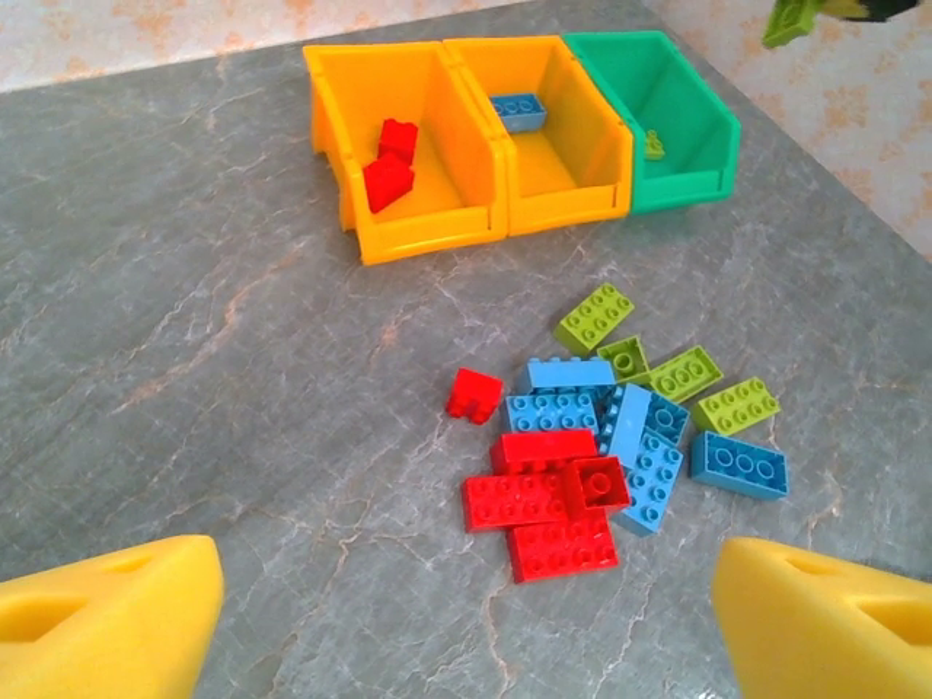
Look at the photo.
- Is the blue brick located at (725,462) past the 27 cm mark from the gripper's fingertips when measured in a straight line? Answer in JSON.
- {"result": true}
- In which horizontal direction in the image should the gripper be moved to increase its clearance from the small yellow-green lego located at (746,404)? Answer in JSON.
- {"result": "left"}
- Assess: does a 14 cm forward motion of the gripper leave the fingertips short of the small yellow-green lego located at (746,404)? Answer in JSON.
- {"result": true}
